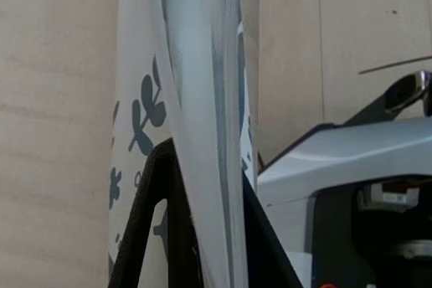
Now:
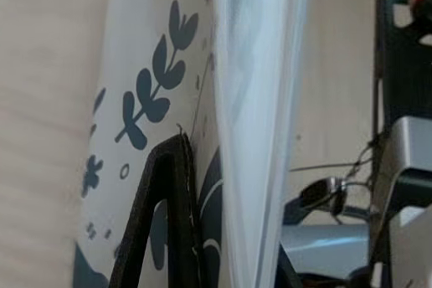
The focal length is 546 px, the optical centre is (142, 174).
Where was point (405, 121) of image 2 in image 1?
out of view
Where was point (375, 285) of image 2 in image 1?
out of view
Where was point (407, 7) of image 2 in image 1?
out of view
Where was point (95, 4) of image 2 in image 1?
out of view
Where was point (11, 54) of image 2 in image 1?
out of view
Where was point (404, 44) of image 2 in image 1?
out of view
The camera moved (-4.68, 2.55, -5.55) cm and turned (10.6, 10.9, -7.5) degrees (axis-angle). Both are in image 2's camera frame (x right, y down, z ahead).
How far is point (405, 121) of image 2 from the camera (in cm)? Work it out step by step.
Same point in image 1: out of view, so can't triangulate
Depth by eye ≈ 46.4 cm
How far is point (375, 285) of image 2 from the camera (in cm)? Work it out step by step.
Same point in image 1: out of view, so can't triangulate
Depth by eye ≈ 42.7 cm
